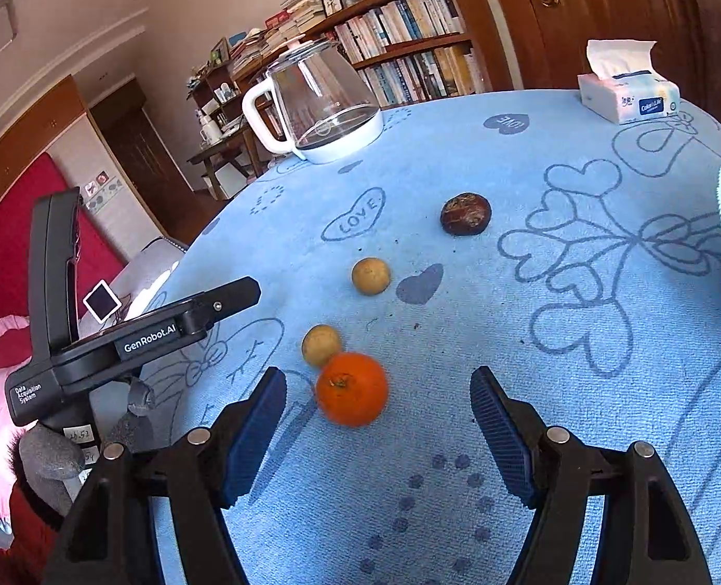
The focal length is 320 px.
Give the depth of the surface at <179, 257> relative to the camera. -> Approximately 1603 millimetres
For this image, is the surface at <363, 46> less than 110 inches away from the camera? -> Yes
